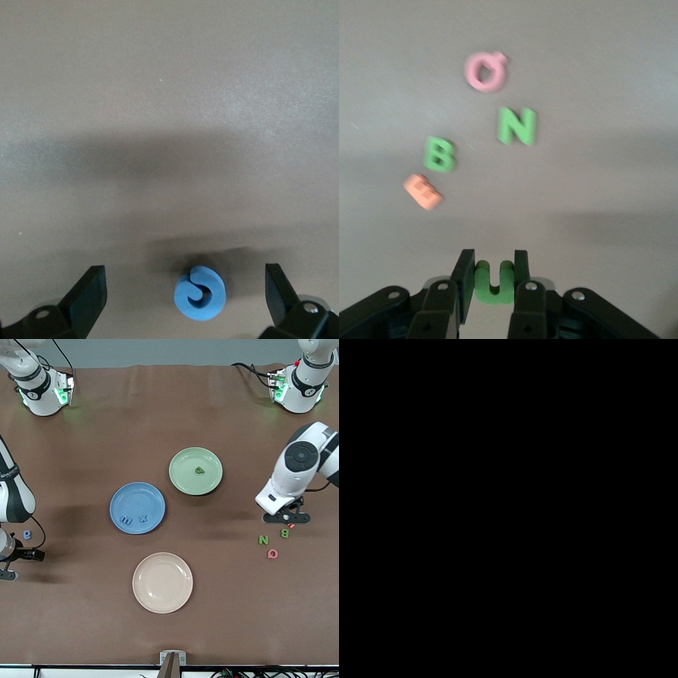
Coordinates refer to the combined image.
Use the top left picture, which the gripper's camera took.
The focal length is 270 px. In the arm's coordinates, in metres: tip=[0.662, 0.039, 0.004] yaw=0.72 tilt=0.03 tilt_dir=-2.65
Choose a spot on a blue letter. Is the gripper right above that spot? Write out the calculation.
Blue letter: at (200, 293)
Spot straight below the gripper: (186, 262)
Gap right in the picture ≈ 0.009 m
Gap up in the picture ≈ -0.017 m
Picture right, in the arm's axes = (cos(yaw), sin(yaw)) = (cos(0.72), sin(0.72)) = (0.752, 0.659)
Picture up, in the arm's axes = (-sin(yaw), cos(yaw)) = (-0.659, 0.752)
Move = gap right × picture right + gap up × picture up = 0.009 × (0.752, 0.659) + (-0.017) × (-0.659, 0.752) = (0.018, -0.007) m
New position = tip + move = (0.662, 0.039) + (0.018, -0.007) = (0.680, 0.032) m
Distance to move = √(0.018² + (-0.007)²) = 0.019 m
Lined up (within 0.02 m)? 0.019 < 0.02, so yes
